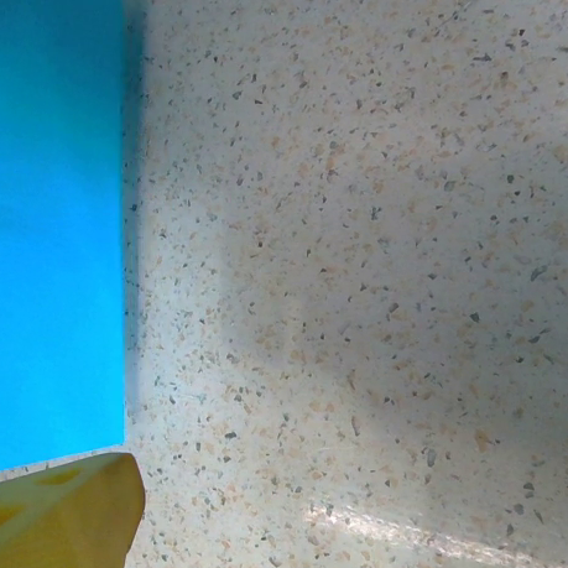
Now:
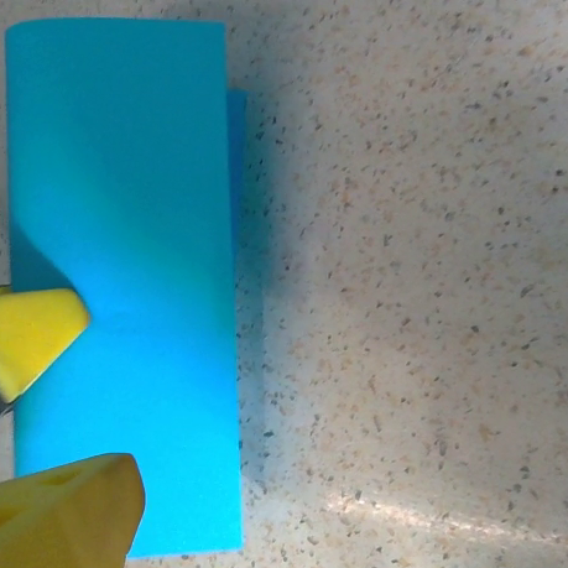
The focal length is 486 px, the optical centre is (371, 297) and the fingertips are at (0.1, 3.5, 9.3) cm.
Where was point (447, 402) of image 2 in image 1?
[438, 403]
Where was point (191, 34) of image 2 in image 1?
out of view
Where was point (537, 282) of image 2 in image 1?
[551, 263]
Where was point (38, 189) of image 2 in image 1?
out of view
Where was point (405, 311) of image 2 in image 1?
[393, 295]
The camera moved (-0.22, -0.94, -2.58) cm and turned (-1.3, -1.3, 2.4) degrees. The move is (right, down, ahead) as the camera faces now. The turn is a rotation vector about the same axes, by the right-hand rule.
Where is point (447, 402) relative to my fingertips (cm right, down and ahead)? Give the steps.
In image 1: (438, 403)
Lens distortion: small
With the camera's turn undone = (438, 403) rotated by (1.3, 1.3, -2.4) degrees = (453, 389)
Shift in y = 389 - 402 = -13 px
Pixels from centre = 389 - 297 = 92 px
Depth = (focal length * move down - pixels from centre * move ahead) / shift = (486 * (-0.94) - 92 * (-2.58)) / (-13) = (-456.84 - (-237.36)) / (-13) = -219.48 / (-13) = 16.9 cm
Right of the camera = (x - centre x) * depth / focal length = (447 - 371) * 16.9 / 486 = 2.6 cm
Down from the camera = (y - centre y) * depth / focal length = (402 - 297) * 16.9 / 486 = 3.7 cm
From the fingertips = (right, down, depth) - fingertips = (2.6, 3.7, 16.9) - (0.1, 3.5, 9.3) = (2.5, 0.2, 7.6) cm
Between the fingers? no
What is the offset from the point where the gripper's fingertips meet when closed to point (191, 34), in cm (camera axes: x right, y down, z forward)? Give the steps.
In image 1: out of view, so can't triangulate
Depth ~ 17.4 cm
Right of the camera ~ -6.6 cm
Down from the camera ~ -9.5 cm
From the fingertips = (right, down, depth) - fingertips = (-6.6, -9.5, 17.4) - (0.1, 3.5, 9.3) = (-6.7, -13.0, 8.1) cm
Between the fingers? no
